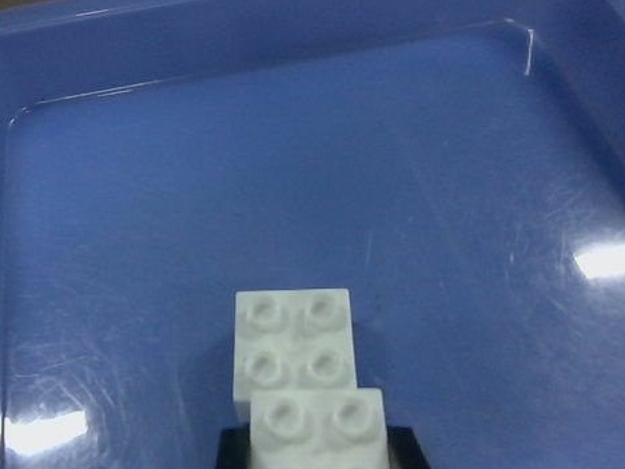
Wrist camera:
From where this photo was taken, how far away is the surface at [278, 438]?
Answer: Maybe 13.9 cm.
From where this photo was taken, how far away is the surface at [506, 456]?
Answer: Maybe 16.8 cm.
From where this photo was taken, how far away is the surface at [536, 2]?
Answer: Maybe 25.9 cm.
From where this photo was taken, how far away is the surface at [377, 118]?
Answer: Maybe 23.9 cm.
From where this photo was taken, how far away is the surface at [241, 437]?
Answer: Maybe 14.6 cm.
